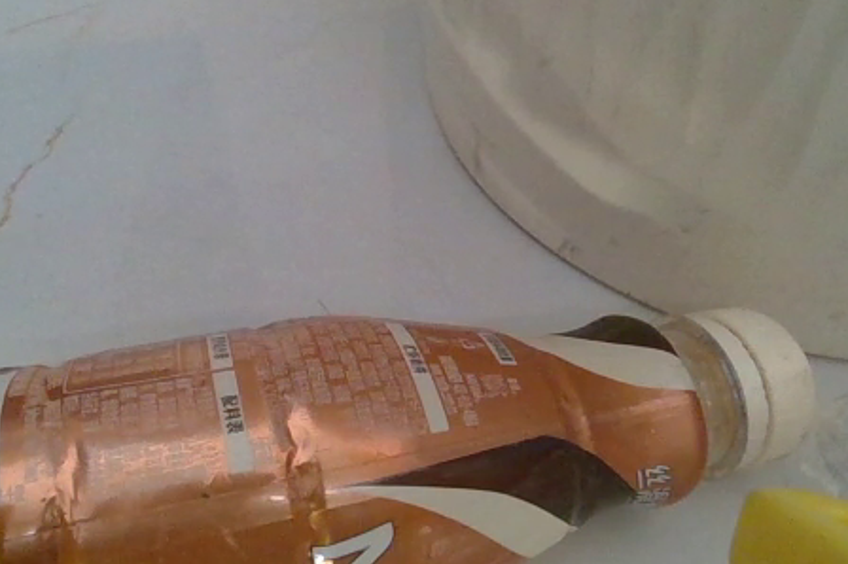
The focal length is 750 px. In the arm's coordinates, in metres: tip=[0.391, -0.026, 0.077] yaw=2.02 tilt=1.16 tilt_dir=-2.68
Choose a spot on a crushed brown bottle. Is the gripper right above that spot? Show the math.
Crushed brown bottle: pixel (311, 500)
Spot straight below the gripper: (365, 560)
Gap right in the image ≈ -0.008 m
Gap up in the image ≈ 0.007 m
Image right, in the arm's axes = (cos(yaw), sin(yaw)) = (cos(2.02), sin(2.02)) = (-0.434, 0.901)
Image up, in the arm's axes = (-sin(yaw), cos(yaw)) = (-0.901, -0.434)
Move = gap right × image right + gap up × image up = -0.008 × (-0.434, 0.901) + 0.007 × (-0.901, -0.434) = (-0.003, -0.010) m
New position = tip + move = (0.391, -0.026) + (-0.003, -0.010) = (0.388, -0.036) m
Length of the move = √((-0.003)² + (-0.010)²) = 0.010 m
Lined up (within 0.02 m)? 0.010 < 0.02, so yes
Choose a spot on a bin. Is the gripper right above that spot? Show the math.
Bin: pixel (689, 27)
Spot straight below the gripper: (365, 560)
Gap right in the image ≈ 0.058 m
Gap up in the image ≈ 0.077 m
Image right, in the arm's axes = (cos(yaw), sin(yaw)) = (cos(2.02), sin(2.02)) = (-0.434, 0.901)
Image up, in the arm's axes = (-sin(yaw), cos(yaw)) = (-0.901, -0.434)
Move = gap right × image right + gap up × image up = 0.058 × (-0.434, 0.901) + 0.077 × (-0.901, -0.434) = (-0.095, 0.019) m
New position = tip + move = (0.391, -0.026) + (-0.095, 0.019) = (0.296, -0.007) m
Length of the move = √((-0.095)² + 0.019²) = 0.097 m
Lined up (within 0.02 m)? 0.097 ≥ 0.02, so no
